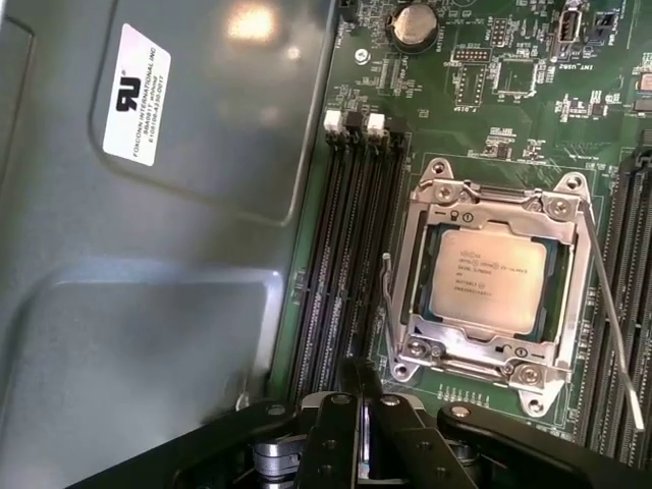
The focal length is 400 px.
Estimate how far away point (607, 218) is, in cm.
16.2
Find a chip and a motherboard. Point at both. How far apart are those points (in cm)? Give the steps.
Chip: pixel (490, 270), depth ≈ 16.7 cm
Motherboard: pixel (483, 142), depth ≈ 17.9 cm
Difference in the image plane ≈ 5.7 cm
Depth difference = 17.9 - 16.7 = 1.2 cm
Distance = √(difference in the image plane² + depth difference²) = √(5.7² + 1.2²) = 5.8 cm
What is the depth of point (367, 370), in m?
0.142
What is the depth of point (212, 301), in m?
0.151
